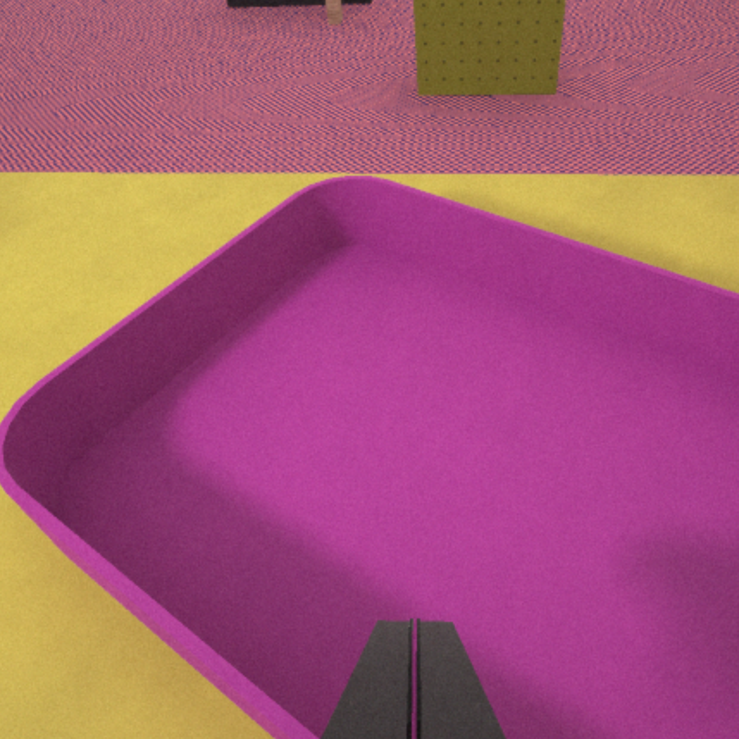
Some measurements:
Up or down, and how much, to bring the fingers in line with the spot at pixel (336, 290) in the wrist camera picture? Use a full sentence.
In the end effector frame, the vertical misalignment between the approach axis and the spot at pixel (336, 290) is 56 millimetres up.

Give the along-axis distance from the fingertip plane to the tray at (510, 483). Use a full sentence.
To be level with the tray at (510, 483), the gripper must still advance 101 millimetres.

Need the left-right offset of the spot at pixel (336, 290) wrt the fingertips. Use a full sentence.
In the left-right direction, the spot at pixel (336, 290) is displaced from the claw by 40 millimetres left.

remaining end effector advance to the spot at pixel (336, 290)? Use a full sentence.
For the fingertips to be even with the spot at pixel (336, 290), the arm must advance 194 millimetres.

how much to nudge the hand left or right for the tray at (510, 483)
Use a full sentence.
The side offset from the fingertips to the tray at (510, 483) works out to 35 millimetres right.

